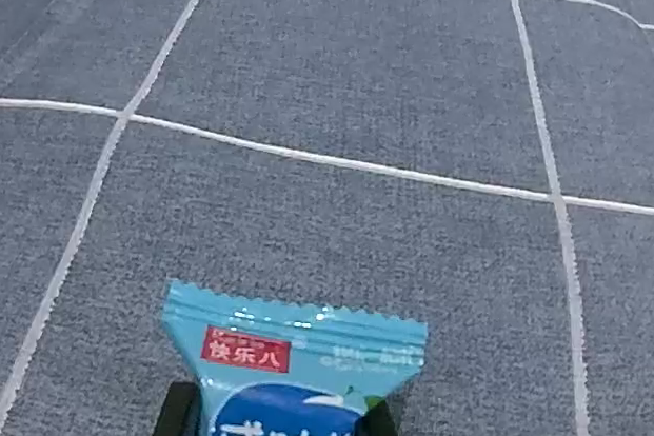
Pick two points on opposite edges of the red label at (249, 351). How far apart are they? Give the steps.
Real size: about 1.4 cm
Endpoints: (204, 342), (289, 359)
Apparent size = sqrt((289 - 204)^2 + (359 - 342)^2) = 87 px
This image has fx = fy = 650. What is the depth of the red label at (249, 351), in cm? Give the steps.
Depth = focal length * real size / apparent size = 650 * 1.4 / 87 = 10.5 cm
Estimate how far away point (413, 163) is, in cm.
18.0
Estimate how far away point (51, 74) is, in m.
0.20
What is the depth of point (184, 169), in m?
0.18
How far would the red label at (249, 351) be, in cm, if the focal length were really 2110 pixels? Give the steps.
Depth = focal length * real size / apparent size = 2110 * 1.4 / 87 = 34.0 cm
